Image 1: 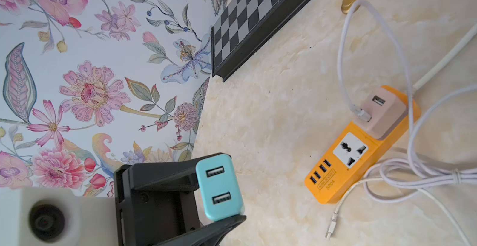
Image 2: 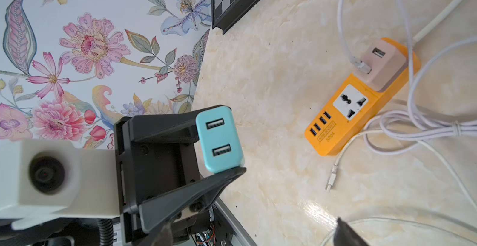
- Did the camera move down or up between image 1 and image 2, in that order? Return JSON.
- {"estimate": "down"}
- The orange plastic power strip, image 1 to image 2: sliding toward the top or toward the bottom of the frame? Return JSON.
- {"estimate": "toward the top"}
